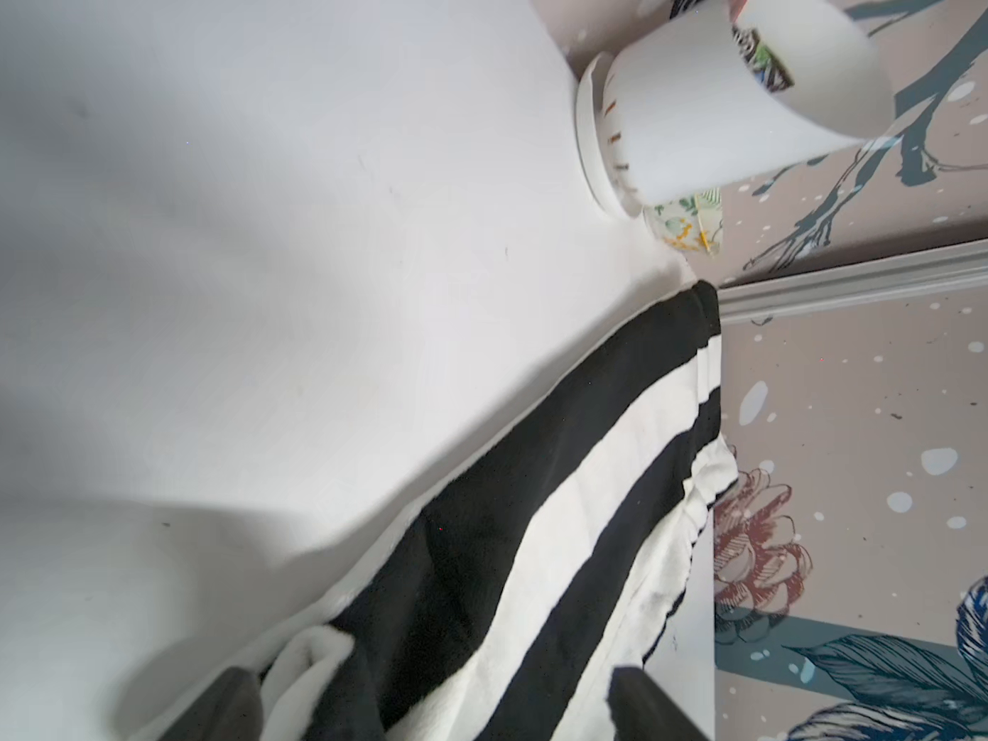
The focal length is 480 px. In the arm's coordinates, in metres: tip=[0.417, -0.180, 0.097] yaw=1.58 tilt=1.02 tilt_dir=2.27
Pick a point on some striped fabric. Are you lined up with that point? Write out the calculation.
Striped fabric: pixel (441, 732)
Going straight down, the gripper lands at: (230, 612)
Error right in the picture ≈ 0.076 m
Error up in the picture ≈ -0.056 m
Picture right, in the arm's axes = (cos(yaw), sin(yaw)) = (cos(1.58), sin(1.58)) = (-0.009, 1.000)
Picture up, in the arm's axes = (-sin(yaw), cos(yaw)) = (-1.000, -0.009)
Move = error right × picture right + error up × picture up = 0.076 × (-0.009, 1.000) + (-0.056) × (-1.000, -0.009) = (0.055, 0.077) m
New position = tip + move = (0.417, -0.180) + (0.055, 0.077) = (0.472, -0.103) m
Distance to move = √(0.055² + 0.077²) = 0.095 m
Lined up (within 0.02 m)? 0.095 ≥ 0.02, so no
